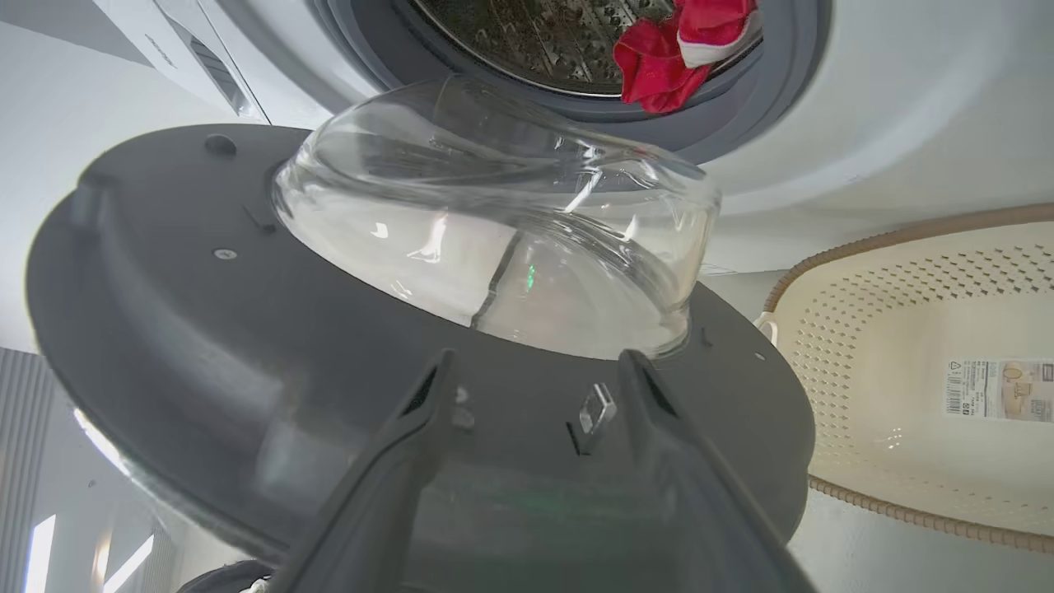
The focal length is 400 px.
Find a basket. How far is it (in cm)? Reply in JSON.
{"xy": [864, 329], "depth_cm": 41.0}
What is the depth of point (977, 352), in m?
0.381
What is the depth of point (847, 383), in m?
0.411
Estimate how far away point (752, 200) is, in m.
0.381
